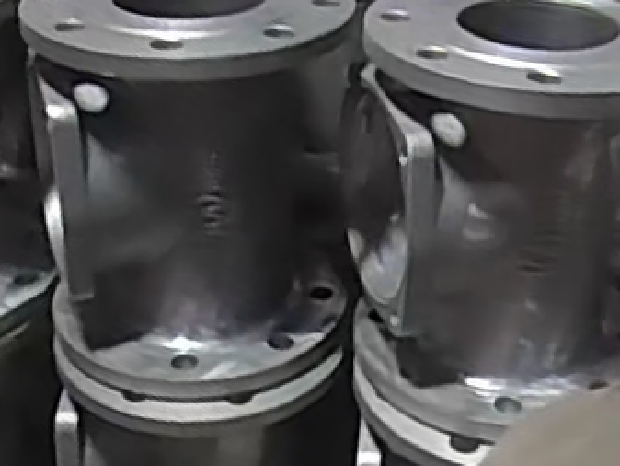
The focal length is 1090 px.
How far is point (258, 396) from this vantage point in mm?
761

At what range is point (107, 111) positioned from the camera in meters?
0.706

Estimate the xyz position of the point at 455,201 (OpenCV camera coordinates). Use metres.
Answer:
(0.089, -0.019, 0.666)

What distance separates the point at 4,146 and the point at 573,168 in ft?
1.844

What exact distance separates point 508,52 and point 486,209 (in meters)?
0.098

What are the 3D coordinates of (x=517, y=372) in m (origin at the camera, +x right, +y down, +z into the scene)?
(0.139, 0.093, 0.731)

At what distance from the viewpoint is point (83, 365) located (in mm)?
773

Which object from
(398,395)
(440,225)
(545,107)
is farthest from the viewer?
(398,395)

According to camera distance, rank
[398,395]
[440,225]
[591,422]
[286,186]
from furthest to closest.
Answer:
[286,186] > [398,395] > [440,225] > [591,422]

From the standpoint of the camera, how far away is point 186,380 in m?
0.752

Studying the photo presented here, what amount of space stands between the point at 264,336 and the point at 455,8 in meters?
0.266

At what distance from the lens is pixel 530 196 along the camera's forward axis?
0.669m

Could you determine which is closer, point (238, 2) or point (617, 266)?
point (238, 2)

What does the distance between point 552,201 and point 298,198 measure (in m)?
0.272

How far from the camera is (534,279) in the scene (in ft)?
2.289

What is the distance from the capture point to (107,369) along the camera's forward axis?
0.763 meters

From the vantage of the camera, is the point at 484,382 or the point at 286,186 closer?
the point at 484,382

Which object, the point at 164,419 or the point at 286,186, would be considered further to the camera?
the point at 286,186

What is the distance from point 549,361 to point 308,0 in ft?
0.955

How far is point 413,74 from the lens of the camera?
0.626 metres

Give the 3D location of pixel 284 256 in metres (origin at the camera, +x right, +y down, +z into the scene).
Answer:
(-0.021, 0.019, 0.890)

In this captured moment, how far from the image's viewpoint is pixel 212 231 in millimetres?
742

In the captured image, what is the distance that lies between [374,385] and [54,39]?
1.033ft
